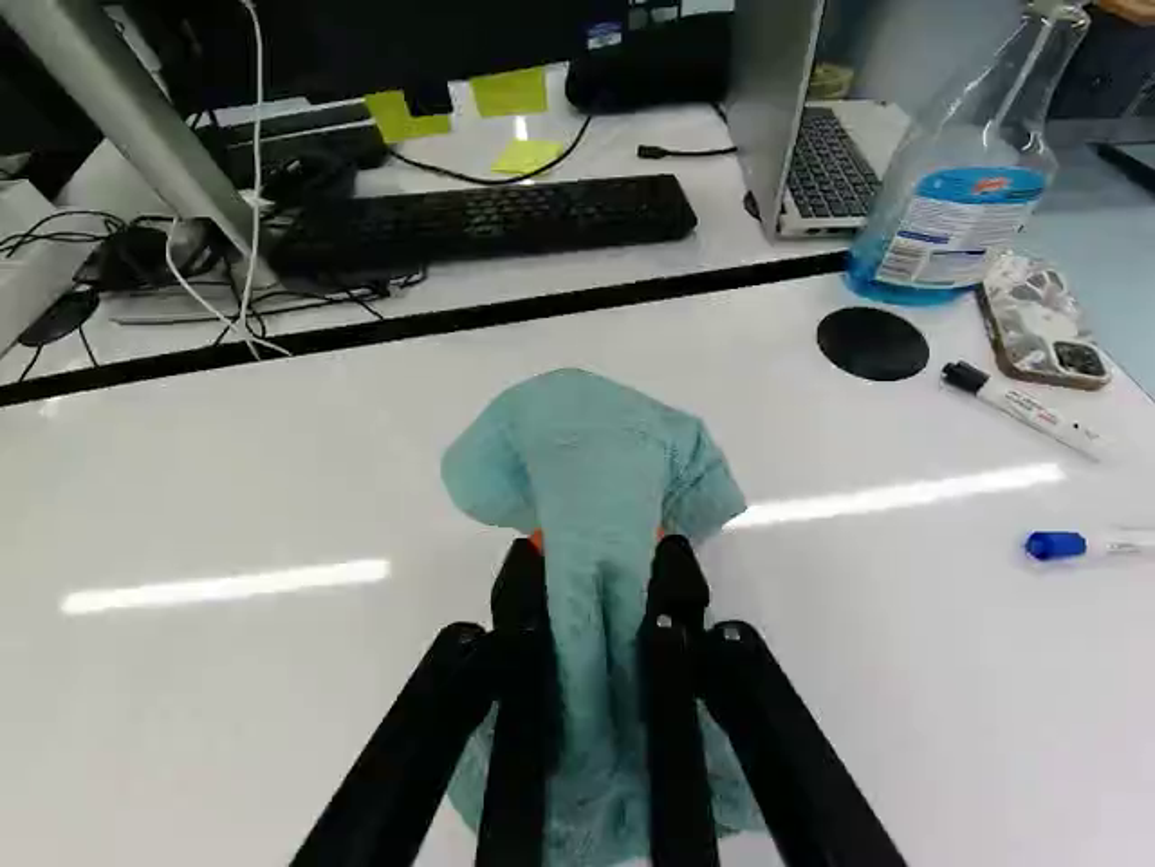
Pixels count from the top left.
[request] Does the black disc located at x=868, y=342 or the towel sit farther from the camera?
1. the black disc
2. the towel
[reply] 1
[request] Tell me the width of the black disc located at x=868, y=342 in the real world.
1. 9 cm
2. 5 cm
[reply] 1
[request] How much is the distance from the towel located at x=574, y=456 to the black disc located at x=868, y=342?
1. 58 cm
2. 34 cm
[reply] 2
